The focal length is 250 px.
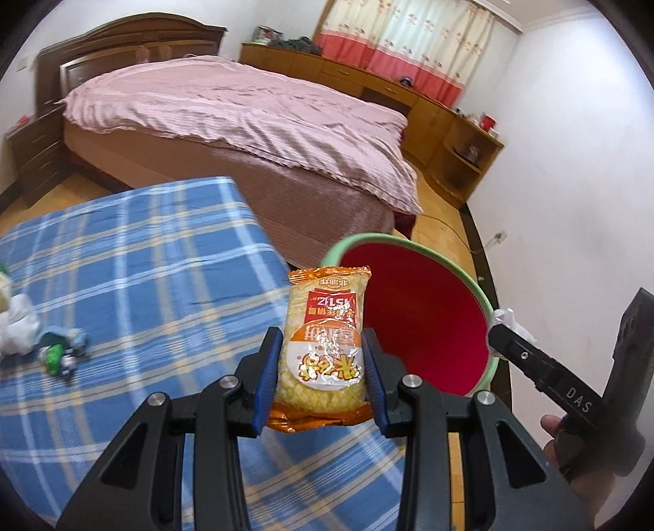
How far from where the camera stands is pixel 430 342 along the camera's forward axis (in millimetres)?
378

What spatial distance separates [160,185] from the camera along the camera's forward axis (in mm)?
296

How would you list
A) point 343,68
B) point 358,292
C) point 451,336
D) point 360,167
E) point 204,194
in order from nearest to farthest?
point 358,292 → point 204,194 → point 451,336 → point 360,167 → point 343,68

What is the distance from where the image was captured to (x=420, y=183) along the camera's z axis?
219.8 cm

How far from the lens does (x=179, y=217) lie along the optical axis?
26.9cm

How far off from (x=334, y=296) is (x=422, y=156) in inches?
111.80

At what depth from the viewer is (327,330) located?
0.11 m

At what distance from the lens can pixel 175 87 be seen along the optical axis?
0.93 meters

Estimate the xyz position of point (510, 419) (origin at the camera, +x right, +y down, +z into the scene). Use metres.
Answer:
(0.057, 0.045, 0.050)

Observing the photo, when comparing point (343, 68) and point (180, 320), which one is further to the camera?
point (343, 68)

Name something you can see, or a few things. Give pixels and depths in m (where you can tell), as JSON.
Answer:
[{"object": "pink-covered bed", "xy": [254, 123], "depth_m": 0.673}, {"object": "small green-and-blue wrapper", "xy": [61, 351]}, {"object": "orange noodle packet", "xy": [325, 343], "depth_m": 0.105}, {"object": "red-and-white curtain", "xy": [401, 41]}]

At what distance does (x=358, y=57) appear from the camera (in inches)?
83.54

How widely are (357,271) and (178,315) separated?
0.16 m

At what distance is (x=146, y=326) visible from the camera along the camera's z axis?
0.580ft

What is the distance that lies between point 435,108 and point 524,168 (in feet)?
4.40

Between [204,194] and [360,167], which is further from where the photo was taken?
[360,167]

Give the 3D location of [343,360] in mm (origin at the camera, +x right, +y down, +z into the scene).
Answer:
(8, 38, 100)

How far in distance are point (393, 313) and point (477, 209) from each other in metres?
1.91
